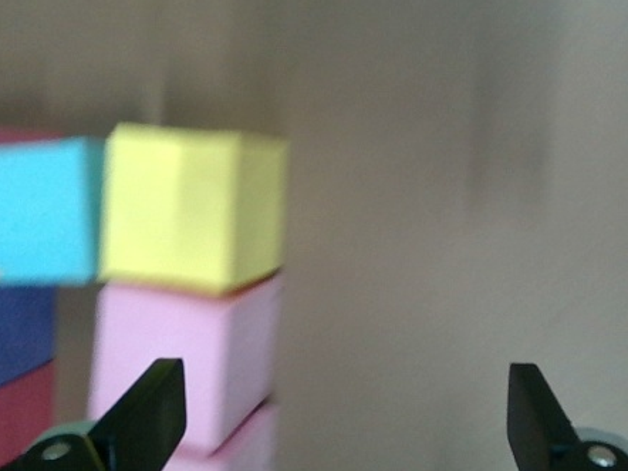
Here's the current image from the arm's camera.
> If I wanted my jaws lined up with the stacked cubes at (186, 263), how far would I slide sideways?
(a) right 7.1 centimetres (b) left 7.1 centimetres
b
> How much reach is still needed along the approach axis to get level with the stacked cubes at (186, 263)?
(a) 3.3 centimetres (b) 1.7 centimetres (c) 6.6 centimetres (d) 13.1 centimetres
c
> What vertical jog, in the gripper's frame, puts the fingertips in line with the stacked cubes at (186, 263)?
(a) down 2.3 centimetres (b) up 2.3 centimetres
b
